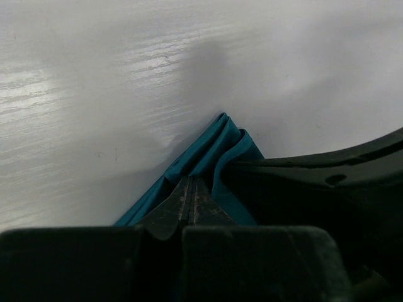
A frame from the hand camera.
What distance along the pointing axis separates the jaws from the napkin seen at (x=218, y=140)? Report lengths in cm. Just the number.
2.6

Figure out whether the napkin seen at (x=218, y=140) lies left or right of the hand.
right

